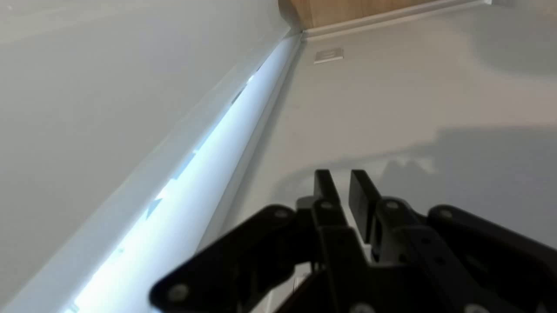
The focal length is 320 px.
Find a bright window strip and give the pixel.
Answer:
[218, 160]

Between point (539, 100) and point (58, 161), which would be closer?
point (58, 161)

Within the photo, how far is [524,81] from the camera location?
0.415 m

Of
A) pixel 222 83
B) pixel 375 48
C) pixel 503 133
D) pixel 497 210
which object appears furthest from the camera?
pixel 375 48

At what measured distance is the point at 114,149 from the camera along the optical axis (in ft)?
0.874

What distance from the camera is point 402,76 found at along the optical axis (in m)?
0.540

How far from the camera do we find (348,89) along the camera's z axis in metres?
0.551

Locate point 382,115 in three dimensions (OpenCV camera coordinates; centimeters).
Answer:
(13.8, -5.8, 43.2)

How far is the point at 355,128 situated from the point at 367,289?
0.360m

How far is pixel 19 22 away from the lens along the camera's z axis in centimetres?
21.2

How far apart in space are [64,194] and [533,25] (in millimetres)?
778

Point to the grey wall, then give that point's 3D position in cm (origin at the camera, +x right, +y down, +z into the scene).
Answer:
(392, 96), at (16.7, -9.2, 47.8)

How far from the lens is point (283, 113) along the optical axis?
21.03 inches

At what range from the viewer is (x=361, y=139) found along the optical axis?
1.286ft

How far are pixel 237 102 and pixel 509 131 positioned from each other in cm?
37.3

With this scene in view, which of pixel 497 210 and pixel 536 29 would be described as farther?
pixel 536 29

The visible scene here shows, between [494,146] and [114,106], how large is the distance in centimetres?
36.1

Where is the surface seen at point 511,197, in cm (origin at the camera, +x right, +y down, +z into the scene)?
(18.6, 3.2, 25.8)

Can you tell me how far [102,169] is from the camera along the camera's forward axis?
25.0 centimetres
